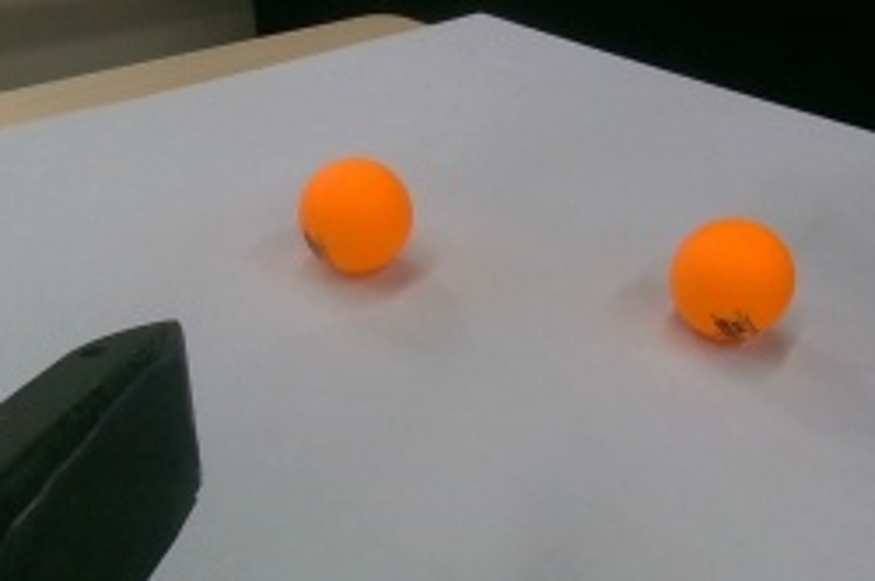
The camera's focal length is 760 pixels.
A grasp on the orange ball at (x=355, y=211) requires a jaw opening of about 3.8 centimetres.
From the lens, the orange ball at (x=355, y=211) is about 25.3 centimetres away.
